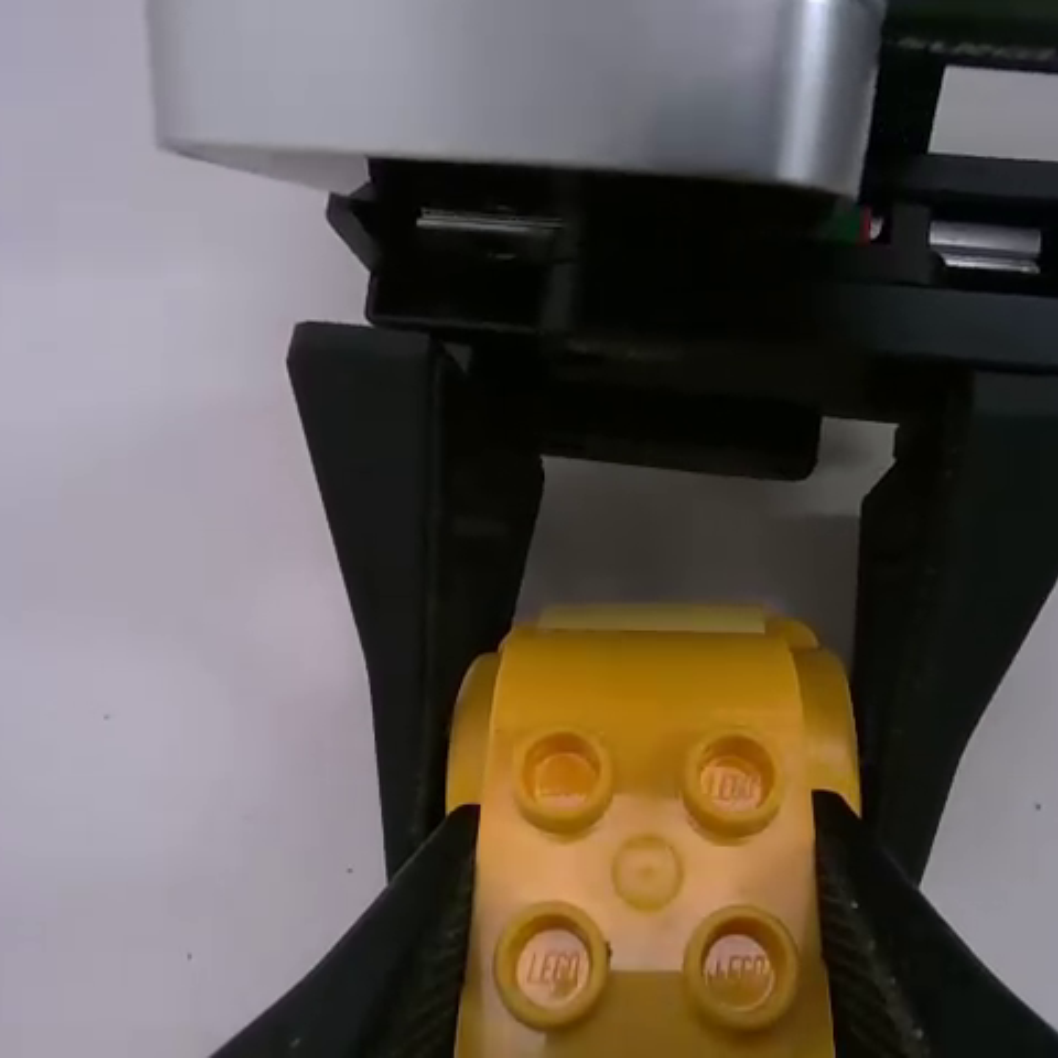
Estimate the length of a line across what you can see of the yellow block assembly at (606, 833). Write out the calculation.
Real span ≈ 3.2 cm
Edge pixels: (479, 833), (812, 833)
Span in pixels = 812 - 479 = 333 px
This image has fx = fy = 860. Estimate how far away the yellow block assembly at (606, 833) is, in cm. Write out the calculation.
Depth = focal length * real span / span in pixels = 860 * 3.2 / 333 = 8.3 cm
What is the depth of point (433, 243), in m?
0.103
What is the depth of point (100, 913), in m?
0.131
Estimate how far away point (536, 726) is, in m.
0.090
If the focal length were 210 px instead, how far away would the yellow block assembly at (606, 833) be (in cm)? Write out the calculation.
Depth = focal length * real span / span in pixels = 210 * 3.2 / 333 = 2.0 cm
